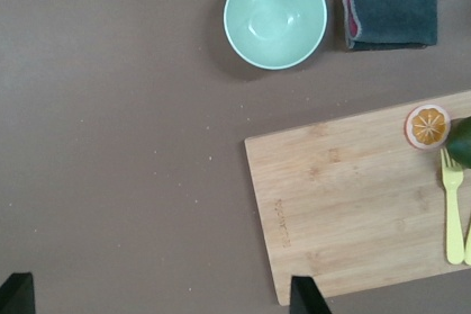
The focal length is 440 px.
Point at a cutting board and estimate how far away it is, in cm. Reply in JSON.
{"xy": [351, 198], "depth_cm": 57.0}
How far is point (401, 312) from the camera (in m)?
0.602
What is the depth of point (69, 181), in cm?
59.5
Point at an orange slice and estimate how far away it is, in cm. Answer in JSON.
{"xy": [428, 120], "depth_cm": 55.0}
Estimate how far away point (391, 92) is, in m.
0.564
